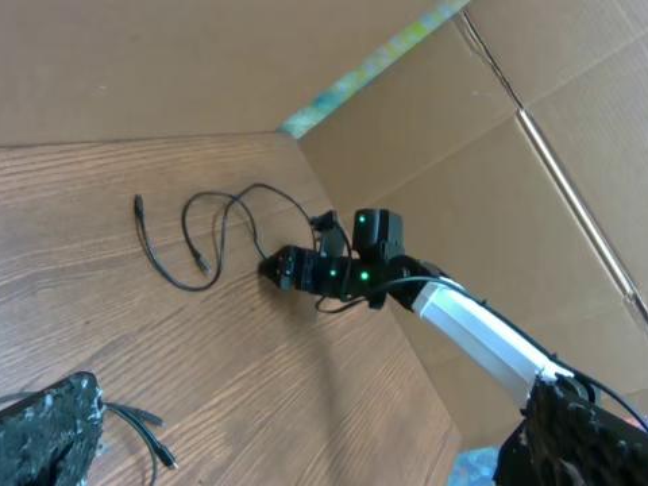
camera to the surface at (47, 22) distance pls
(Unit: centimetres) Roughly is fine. 38 cm
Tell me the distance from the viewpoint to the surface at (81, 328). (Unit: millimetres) 475 mm
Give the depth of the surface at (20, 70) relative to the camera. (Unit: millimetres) 410 mm
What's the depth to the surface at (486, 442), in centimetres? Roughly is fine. 97 cm
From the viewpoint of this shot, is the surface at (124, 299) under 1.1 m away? yes
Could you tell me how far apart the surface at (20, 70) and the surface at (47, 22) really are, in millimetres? 64 mm
